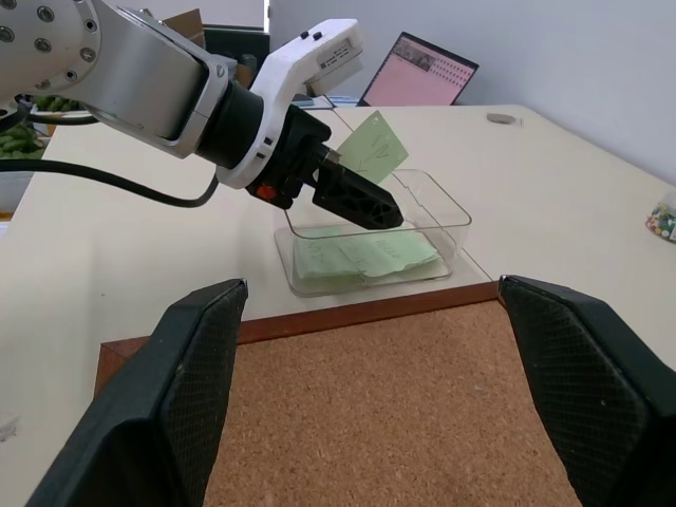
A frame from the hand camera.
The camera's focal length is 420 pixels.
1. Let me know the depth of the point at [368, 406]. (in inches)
9.4 in
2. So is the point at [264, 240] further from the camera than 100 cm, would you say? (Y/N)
N
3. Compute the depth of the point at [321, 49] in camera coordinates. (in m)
0.243 m
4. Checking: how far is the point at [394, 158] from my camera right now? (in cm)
35.3 cm
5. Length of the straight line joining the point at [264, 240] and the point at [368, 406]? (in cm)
19.7 cm
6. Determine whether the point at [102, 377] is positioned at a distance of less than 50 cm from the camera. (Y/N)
Y
